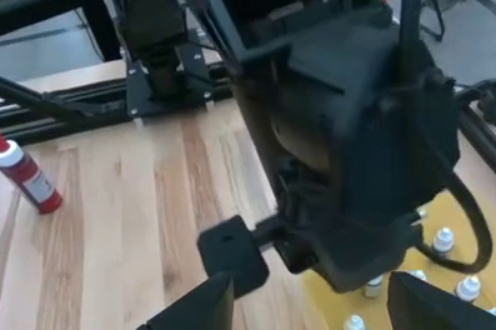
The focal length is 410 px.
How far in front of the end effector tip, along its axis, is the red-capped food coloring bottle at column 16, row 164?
About 13.3 in along the axis.
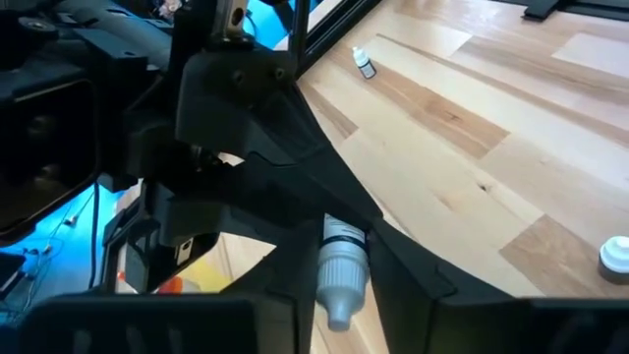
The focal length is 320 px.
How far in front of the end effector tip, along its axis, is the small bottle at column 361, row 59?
About 15.1 in along the axis.
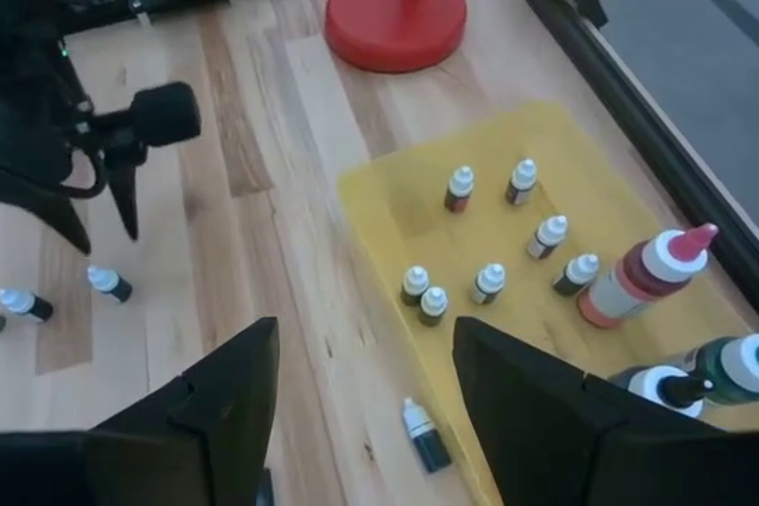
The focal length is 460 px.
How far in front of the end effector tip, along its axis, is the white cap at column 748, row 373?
About 3.8 in along the axis.
